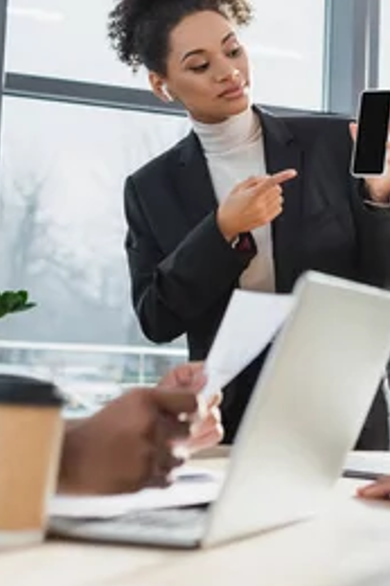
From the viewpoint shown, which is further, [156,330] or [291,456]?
[156,330]

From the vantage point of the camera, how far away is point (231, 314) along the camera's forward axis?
1044 millimetres

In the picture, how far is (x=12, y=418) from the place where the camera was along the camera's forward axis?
0.95m

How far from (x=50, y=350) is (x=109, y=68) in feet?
2.36

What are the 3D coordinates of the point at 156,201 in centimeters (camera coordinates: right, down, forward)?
(-7, -18, 255)

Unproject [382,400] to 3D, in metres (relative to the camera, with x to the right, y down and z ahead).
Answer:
(0.34, 0.19, 2.43)

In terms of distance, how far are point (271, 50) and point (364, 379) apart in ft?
8.28

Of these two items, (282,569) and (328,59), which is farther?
(328,59)

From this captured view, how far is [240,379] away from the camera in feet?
7.29

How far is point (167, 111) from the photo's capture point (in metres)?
3.39

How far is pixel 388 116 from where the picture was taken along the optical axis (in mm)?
2172

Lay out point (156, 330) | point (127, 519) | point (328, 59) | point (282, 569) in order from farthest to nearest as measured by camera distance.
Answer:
point (328, 59) > point (156, 330) > point (127, 519) > point (282, 569)

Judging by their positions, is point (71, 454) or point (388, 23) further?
point (388, 23)

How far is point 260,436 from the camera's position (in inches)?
38.7

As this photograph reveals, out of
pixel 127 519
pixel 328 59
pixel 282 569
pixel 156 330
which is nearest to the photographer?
pixel 282 569

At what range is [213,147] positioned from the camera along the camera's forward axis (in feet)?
8.53

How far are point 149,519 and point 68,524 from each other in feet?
0.26

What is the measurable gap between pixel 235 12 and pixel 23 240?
33.6 inches

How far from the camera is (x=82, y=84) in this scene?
3.27 metres

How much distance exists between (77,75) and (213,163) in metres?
0.82

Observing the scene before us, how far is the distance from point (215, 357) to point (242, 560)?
7.2 inches

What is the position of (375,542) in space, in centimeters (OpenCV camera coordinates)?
(14, 19, 104)

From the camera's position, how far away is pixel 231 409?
7.34 feet
